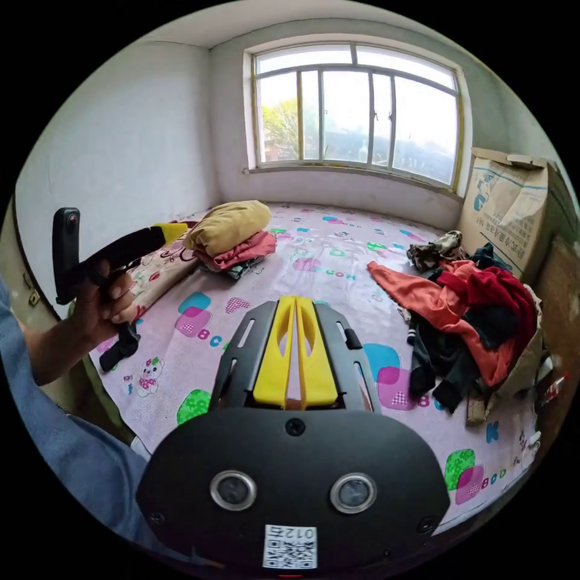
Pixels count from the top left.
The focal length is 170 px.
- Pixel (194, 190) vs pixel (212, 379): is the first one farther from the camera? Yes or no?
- Yes
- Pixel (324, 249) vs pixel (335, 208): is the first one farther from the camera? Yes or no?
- No
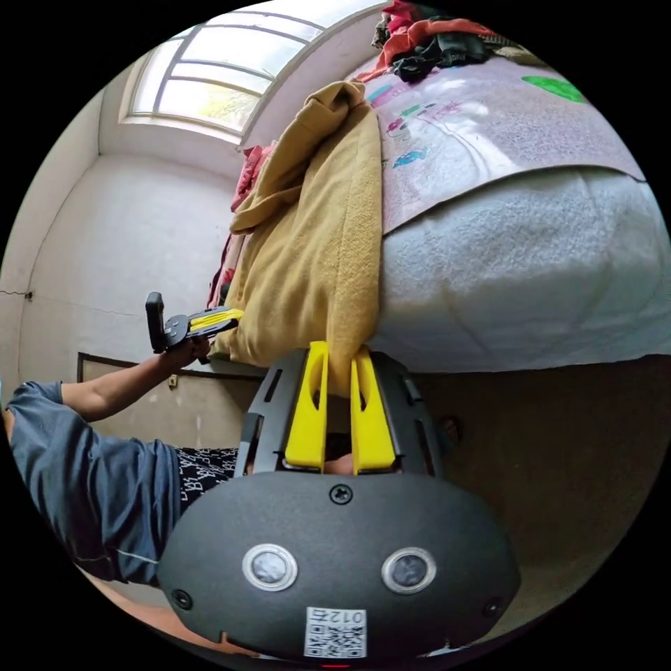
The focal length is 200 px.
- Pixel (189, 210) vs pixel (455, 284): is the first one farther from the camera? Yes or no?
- Yes
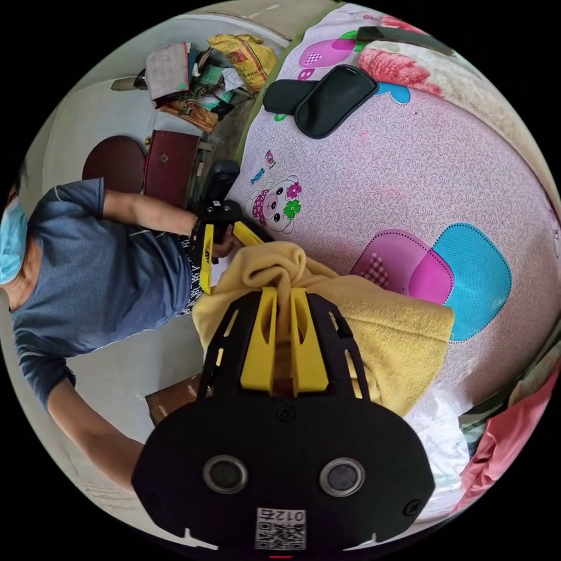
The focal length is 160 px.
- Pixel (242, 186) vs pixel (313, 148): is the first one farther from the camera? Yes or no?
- Yes
